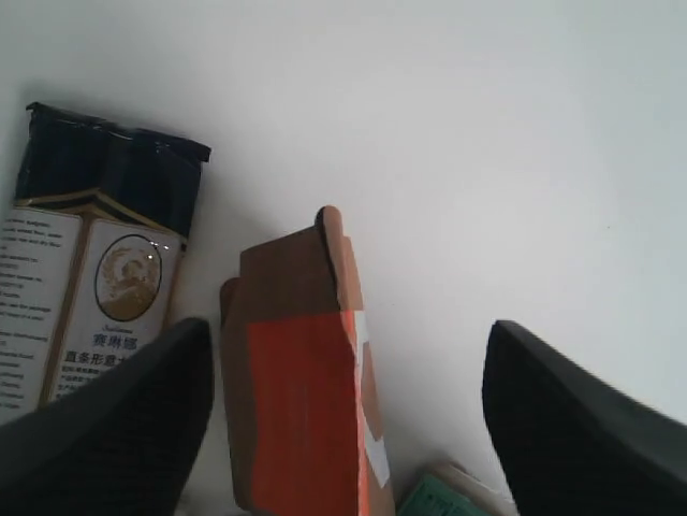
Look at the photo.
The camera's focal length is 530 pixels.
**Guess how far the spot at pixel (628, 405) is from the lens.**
around 8.1 cm

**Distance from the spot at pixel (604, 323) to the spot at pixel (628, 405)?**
around 29.5 cm

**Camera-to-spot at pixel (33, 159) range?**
around 27.7 cm

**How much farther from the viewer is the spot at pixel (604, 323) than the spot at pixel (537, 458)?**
around 25.2 cm

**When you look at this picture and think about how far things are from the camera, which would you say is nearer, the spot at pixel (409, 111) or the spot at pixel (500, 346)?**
the spot at pixel (500, 346)

